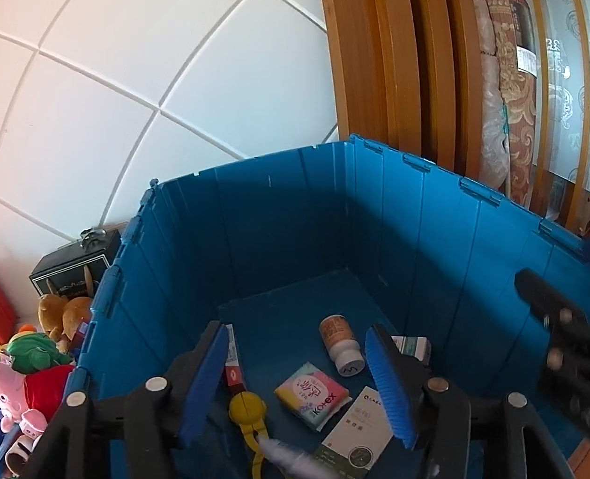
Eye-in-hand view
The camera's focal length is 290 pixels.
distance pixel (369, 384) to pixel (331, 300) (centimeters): 21.2
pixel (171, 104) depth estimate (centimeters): 59.3
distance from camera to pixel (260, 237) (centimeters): 57.8
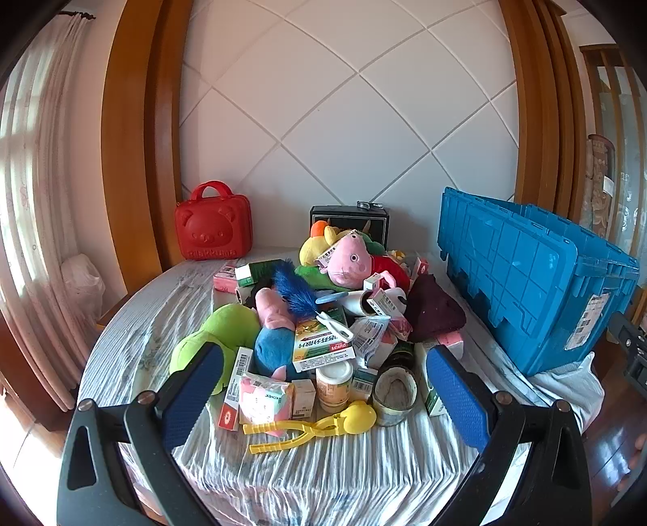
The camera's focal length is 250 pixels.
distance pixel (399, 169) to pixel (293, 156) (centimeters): 37.6
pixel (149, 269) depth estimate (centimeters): 88.2
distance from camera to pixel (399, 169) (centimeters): 78.8
